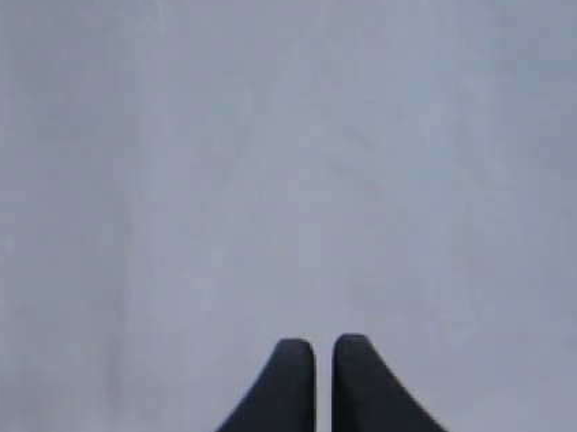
Prompt: what is distance between the point at (x=326, y=109) and the white backdrop cloth @ (x=299, y=134)
Response: 0.036 m

Prompt: How far from the point at (x=401, y=330) is the point at (x=393, y=154)?
Response: 0.180 m

Prompt: what's the real distance the point at (x=239, y=108) to the point at (x=187, y=216)
Response: 0.121 m

Prompt: Depth of the white backdrop cloth @ (x=299, y=134) from the viewer?
Response: 0.662 m

